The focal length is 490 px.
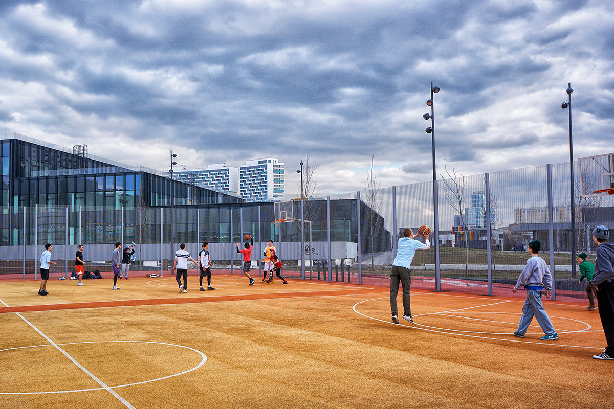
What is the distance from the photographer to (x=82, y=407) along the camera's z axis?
5066 mm

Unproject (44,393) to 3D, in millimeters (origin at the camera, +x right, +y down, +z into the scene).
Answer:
(-2969, 2137, 5578)

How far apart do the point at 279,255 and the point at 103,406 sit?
76.5 ft

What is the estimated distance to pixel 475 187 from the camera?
17281 mm

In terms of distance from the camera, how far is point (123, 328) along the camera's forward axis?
9.98 metres

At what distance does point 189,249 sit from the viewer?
1202 inches

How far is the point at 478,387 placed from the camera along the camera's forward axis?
558 cm

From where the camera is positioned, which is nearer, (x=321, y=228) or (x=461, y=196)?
(x=461, y=196)

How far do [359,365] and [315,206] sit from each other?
62.6ft

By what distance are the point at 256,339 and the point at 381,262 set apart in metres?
13.2

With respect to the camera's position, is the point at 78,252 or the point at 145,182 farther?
the point at 145,182

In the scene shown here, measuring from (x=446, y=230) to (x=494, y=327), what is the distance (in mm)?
8839

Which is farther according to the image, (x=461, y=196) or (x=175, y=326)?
(x=461, y=196)

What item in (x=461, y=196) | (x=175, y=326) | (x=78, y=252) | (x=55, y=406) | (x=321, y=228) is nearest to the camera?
(x=55, y=406)

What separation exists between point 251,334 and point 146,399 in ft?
13.0

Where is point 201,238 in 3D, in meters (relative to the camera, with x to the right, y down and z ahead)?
(-6.58, 2.13, 30.88)

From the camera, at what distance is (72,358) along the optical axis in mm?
7309

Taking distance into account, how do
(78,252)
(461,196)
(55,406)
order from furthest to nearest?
(78,252) → (461,196) → (55,406)

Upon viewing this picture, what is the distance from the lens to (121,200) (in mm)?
48312

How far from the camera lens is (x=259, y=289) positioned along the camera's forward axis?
63.6 ft

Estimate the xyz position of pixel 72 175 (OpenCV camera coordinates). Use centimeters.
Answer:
(-2396, -295, 5041)

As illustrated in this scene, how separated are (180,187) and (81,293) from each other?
42962mm

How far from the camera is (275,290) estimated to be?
62.1 ft
